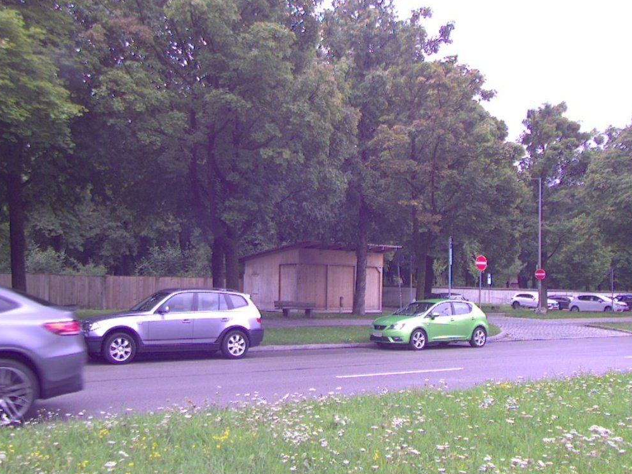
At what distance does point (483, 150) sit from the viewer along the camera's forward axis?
21.4 meters

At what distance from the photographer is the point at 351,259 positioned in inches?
1435

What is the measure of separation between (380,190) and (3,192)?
14744 millimetres

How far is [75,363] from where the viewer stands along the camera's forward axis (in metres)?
6.65

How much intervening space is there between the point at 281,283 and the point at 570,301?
78.7 feet

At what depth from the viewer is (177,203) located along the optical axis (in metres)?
23.4

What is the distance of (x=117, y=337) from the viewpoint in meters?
7.00

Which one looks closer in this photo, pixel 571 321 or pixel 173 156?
pixel 173 156

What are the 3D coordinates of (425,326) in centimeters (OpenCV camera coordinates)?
(317, 250, 1823)

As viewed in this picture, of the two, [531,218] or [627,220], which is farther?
[531,218]

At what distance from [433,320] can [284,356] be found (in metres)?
6.25

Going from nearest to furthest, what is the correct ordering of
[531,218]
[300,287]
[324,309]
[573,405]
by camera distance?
[573,405]
[324,309]
[300,287]
[531,218]

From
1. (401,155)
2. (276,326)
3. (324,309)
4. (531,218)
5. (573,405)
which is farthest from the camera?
(531,218)

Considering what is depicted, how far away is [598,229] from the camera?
3284 cm

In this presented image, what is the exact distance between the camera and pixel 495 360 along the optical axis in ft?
44.8

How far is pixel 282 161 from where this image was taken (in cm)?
1879

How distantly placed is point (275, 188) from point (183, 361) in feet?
34.0

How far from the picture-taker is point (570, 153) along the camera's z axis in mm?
43421

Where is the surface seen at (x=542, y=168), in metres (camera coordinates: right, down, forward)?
(14.68, -4.19, 42.09)

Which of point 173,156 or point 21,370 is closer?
point 21,370

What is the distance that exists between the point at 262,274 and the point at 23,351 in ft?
100

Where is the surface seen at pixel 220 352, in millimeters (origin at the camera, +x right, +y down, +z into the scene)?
(-2306, 2661, 14803)

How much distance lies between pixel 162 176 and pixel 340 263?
16.3 metres
